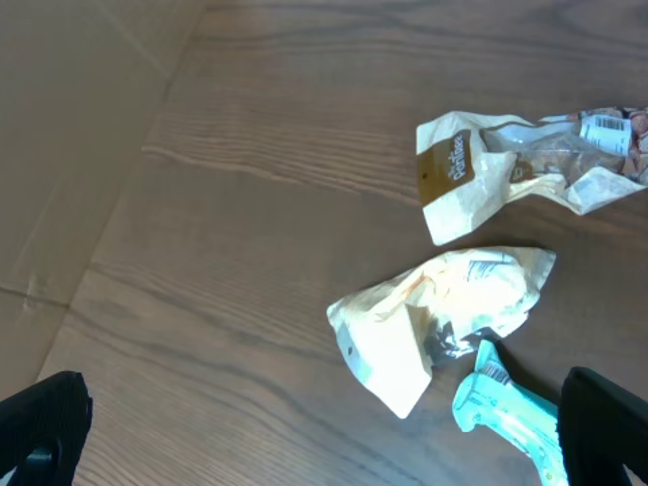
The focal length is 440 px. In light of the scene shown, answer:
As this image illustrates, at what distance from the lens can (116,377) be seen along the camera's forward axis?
0.546 m

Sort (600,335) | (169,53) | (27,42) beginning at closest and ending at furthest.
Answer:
(600,335), (27,42), (169,53)

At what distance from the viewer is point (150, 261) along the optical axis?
23.09 inches

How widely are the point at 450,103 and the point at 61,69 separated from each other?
19.05 inches

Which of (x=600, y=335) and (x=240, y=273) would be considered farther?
(x=240, y=273)

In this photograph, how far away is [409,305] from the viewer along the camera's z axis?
1.272 feet

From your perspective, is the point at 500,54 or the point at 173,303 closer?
the point at 500,54

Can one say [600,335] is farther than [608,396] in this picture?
Yes

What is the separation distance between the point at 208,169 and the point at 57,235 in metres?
0.225

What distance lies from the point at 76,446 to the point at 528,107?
0.506 metres

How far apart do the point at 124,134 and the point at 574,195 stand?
58.3cm

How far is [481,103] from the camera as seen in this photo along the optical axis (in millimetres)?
495

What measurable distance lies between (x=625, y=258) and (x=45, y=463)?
454mm

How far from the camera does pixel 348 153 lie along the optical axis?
1.747 ft

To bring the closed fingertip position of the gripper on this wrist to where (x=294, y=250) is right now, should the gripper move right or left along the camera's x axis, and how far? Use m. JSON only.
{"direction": "left", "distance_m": 0.028}

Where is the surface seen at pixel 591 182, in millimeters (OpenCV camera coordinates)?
(223, -50, 379)

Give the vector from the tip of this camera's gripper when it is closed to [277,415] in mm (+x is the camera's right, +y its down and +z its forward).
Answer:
(-43, 148, 365)

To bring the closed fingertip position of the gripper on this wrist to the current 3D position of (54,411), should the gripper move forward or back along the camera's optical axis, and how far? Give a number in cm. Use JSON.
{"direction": "back", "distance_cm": 1.9}

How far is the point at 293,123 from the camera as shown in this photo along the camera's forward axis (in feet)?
1.892

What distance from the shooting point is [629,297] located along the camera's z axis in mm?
390

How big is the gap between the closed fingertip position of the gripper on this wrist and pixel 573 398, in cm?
5.7

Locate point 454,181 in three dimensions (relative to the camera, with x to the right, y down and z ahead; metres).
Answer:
(0.124, -0.059, 0.429)

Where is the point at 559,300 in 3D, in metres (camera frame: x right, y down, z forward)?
(0.211, 0.052, 0.407)

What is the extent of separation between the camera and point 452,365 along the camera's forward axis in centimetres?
41.9

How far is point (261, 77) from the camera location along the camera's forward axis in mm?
625

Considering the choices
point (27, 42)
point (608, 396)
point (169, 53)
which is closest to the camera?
point (608, 396)

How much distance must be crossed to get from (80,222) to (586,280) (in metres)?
0.617
